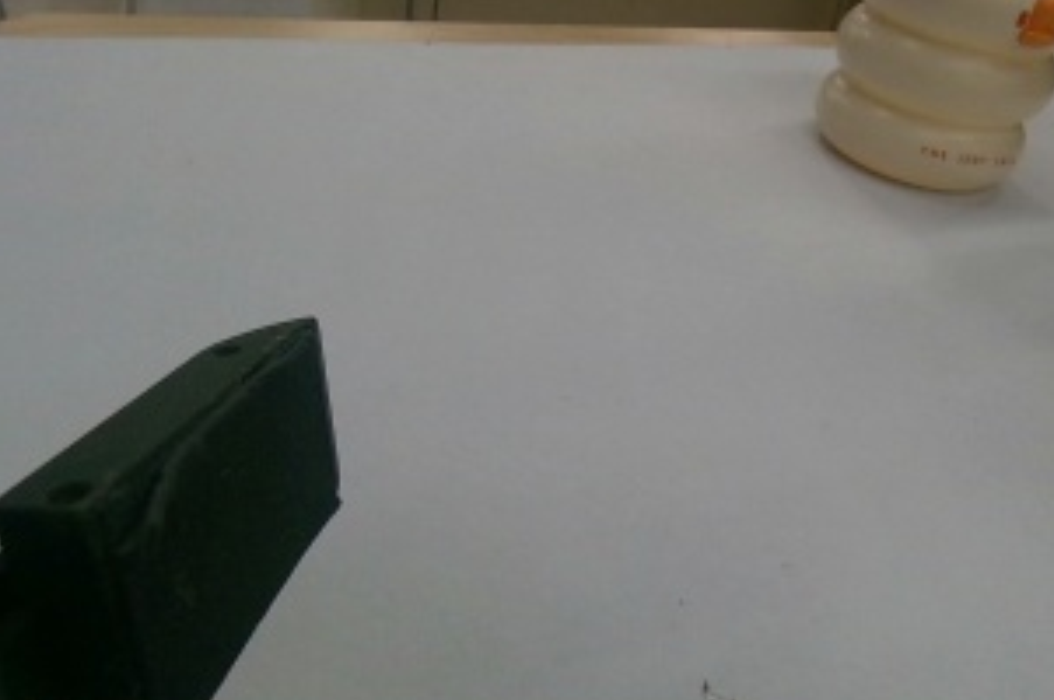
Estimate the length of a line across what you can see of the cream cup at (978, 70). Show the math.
Real size ≈ 9.8 cm
Opposite edges: (842, 28), (1053, 94)
Size in pixels = sqrt((1053 - 842)^2 + (94 - 28)^2) = 221 px
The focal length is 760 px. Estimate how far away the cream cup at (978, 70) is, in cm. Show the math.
Distance from the camera = focal length * real size / size in pixels = 760 * 9.8 / 221 = 33.7 cm
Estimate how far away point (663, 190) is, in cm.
31.5
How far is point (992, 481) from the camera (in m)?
0.21
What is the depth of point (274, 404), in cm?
7.7
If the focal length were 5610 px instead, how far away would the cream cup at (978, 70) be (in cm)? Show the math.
Distance from the camera = focal length * real size / size in pixels = 5610 * 9.8 / 221 = 248.8 cm
